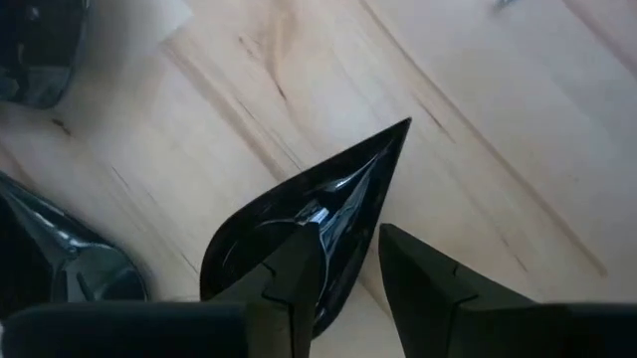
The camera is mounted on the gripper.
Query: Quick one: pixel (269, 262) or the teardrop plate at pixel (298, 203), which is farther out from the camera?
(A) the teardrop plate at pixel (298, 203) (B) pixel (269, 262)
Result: A
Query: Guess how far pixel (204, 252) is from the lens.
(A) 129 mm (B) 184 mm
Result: A
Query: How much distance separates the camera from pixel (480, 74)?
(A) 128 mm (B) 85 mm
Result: A
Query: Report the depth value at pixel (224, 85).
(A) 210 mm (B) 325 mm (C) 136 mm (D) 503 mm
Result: C
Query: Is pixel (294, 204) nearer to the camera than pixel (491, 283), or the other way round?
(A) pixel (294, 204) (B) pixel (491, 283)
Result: B
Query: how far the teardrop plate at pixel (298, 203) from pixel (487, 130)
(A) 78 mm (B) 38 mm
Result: A
